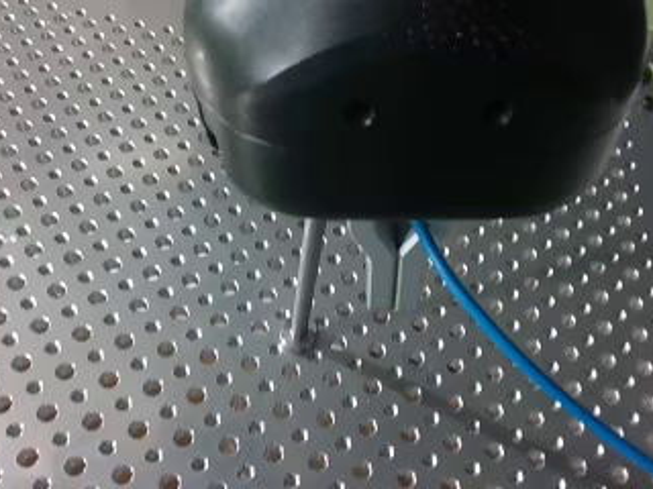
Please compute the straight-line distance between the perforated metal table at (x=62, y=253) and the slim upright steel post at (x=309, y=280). 5.6 inches
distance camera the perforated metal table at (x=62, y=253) 12.7 inches
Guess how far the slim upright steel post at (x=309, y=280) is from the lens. 10.1 inches
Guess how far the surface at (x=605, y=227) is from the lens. 14.6 inches
